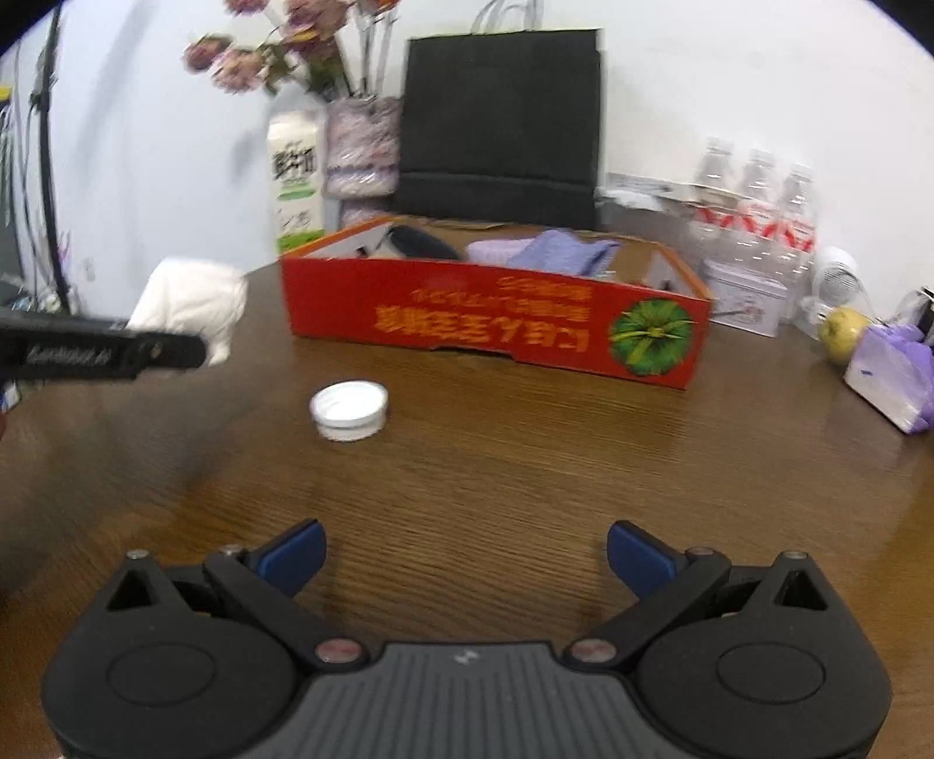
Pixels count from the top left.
depth check: moving the red cardboard box at x=640, y=325 to the black pouch, does it go closer to the camera or farther from it?
farther
The red cardboard box at x=640, y=325 stays put; if you carried the white bottle cap at x=348, y=412 there, would you move it right or left across the image?
right
Which horizontal direction in the frame leads the yellow-green fruit at x=832, y=333 to the red cardboard box at x=640, y=325?
left
